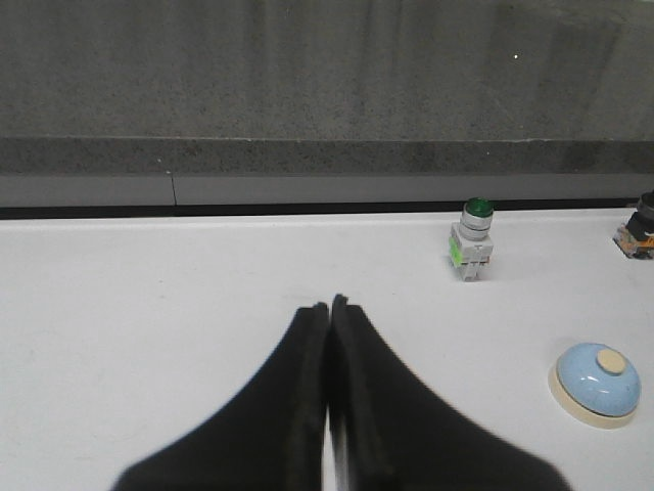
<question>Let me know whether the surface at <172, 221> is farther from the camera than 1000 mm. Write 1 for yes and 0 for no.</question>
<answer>0</answer>
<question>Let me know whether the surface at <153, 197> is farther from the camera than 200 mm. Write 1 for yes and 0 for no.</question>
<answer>1</answer>
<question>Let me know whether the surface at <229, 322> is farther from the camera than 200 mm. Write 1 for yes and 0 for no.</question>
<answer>1</answer>
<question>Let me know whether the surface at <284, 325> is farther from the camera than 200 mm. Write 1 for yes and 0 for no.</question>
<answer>1</answer>
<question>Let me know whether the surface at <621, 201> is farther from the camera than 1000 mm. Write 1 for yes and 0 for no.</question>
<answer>0</answer>
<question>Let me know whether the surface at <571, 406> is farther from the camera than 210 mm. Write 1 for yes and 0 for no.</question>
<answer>1</answer>
